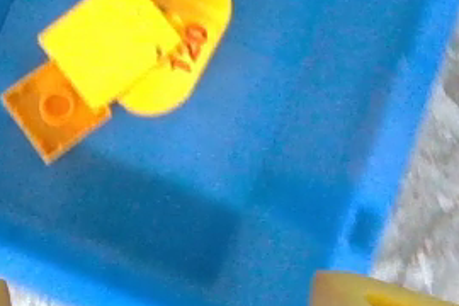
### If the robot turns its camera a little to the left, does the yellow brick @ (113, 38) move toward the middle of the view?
Yes

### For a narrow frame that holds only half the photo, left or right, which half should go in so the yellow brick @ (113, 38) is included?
Left

